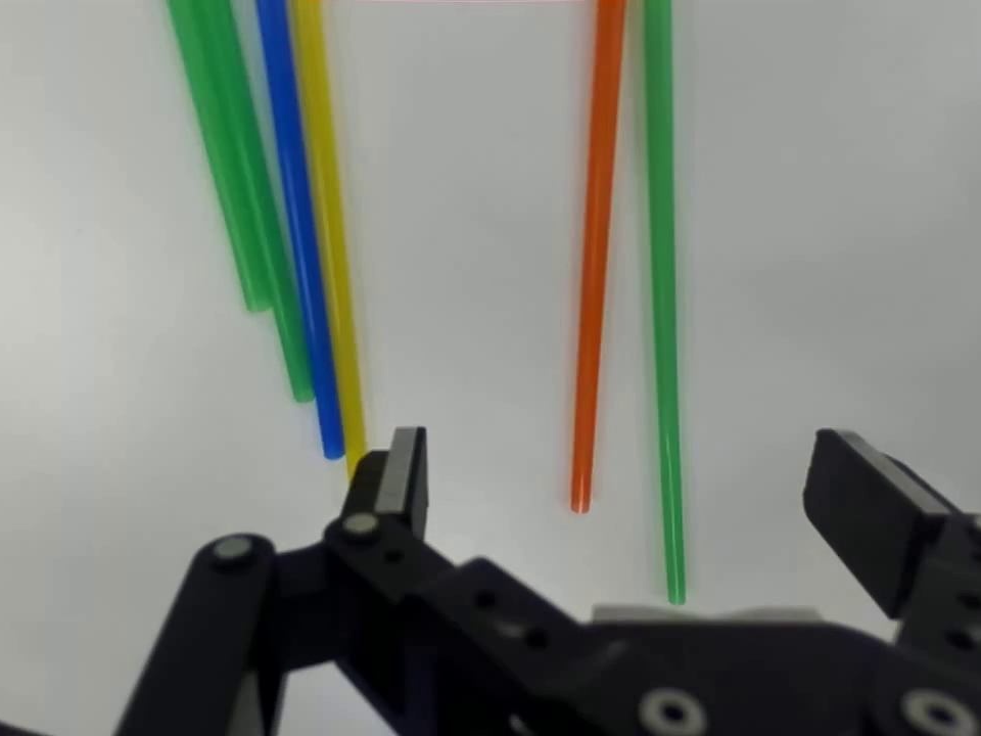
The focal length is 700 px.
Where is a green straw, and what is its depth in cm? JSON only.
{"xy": [197, 39], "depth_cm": 18.9}
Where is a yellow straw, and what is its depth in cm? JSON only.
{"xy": [334, 216], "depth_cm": 21.8}
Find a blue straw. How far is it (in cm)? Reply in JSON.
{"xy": [293, 151], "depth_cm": 20.6}
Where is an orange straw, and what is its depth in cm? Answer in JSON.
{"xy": [602, 85], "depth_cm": 20.4}
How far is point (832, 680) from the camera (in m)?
0.078
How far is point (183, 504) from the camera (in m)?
0.274
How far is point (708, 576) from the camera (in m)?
0.315
